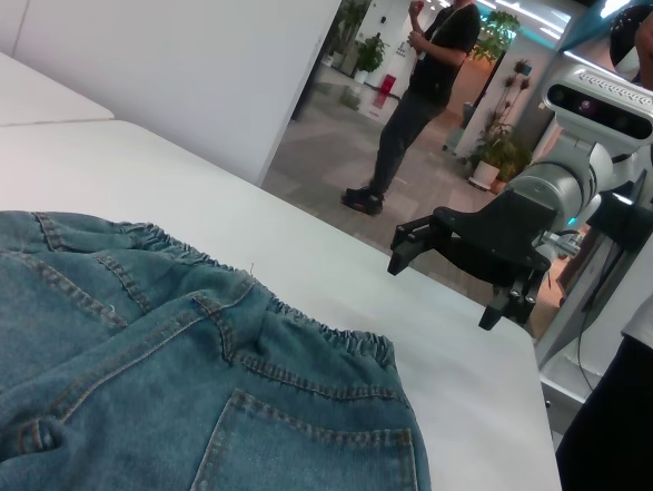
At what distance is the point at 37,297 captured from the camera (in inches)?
15.32

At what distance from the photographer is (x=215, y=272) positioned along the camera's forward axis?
48.0cm

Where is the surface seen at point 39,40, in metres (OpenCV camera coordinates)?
(-0.393, -0.280, 0.935)

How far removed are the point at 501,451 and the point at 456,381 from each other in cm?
9.0

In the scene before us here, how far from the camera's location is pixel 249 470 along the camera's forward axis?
341 millimetres

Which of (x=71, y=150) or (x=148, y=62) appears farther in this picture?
(x=148, y=62)

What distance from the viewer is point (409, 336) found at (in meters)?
0.630

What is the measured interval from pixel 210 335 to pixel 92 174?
31.4 centimetres

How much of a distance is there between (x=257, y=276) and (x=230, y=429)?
0.816 feet

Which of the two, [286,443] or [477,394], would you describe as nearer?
[286,443]

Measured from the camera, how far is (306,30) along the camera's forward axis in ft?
2.796

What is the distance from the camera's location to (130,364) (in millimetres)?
351

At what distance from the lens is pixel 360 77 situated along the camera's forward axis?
4.988 meters

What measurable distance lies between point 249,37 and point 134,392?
62.8cm

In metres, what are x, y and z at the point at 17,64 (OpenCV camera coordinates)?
(-0.415, -0.243, 0.916)

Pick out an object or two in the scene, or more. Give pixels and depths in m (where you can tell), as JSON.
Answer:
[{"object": "waist", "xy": [322, 337], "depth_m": 0.478}, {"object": "person", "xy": [428, 87]}]

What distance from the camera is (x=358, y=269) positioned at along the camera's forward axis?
2.451 feet

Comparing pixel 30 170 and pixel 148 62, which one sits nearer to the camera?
pixel 30 170
